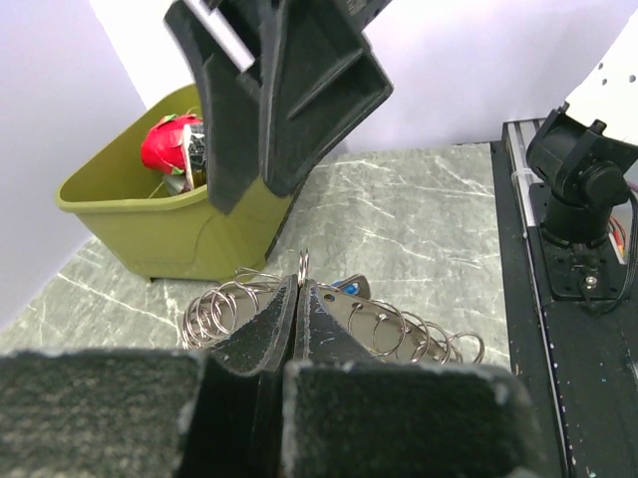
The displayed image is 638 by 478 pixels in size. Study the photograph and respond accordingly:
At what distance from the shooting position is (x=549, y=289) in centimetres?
41.8

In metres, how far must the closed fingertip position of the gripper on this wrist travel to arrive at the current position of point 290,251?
0.423

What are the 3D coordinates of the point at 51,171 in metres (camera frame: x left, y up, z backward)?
(0.456, 0.120, -0.661)

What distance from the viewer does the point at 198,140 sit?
0.504 meters

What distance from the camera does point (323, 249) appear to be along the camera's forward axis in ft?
1.829

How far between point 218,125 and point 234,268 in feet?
1.044

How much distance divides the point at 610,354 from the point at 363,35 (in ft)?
1.188

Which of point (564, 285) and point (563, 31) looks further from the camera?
point (563, 31)

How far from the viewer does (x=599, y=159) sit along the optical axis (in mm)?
355

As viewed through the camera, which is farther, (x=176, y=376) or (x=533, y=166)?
(x=533, y=166)

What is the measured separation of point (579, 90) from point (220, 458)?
0.446 meters

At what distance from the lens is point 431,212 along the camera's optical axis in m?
0.560

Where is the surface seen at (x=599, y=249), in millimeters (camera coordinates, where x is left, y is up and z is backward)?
(-314, -9, -429)

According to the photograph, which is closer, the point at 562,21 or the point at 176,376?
the point at 176,376

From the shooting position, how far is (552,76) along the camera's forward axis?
2.023 feet

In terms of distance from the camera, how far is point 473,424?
30mm

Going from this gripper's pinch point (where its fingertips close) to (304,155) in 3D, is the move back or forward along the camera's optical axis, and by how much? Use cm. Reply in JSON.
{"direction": "forward", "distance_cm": 2.7}

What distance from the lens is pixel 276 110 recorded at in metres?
0.168

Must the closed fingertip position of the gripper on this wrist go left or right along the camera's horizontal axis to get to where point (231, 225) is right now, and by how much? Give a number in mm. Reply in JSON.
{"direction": "left", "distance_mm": 98}

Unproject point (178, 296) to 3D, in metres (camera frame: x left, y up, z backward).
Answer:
(0.198, -0.078, -0.557)

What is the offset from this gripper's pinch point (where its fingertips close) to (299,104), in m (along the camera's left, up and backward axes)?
(0.002, 0.079, -0.025)

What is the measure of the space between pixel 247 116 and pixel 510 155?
52.4cm

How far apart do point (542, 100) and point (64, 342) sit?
2.725ft

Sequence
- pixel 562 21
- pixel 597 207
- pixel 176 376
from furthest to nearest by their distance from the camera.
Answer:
pixel 562 21
pixel 597 207
pixel 176 376

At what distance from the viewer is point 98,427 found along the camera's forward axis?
0.030 metres

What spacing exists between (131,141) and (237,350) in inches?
25.26

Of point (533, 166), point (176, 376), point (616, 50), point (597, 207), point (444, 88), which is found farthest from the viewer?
point (444, 88)
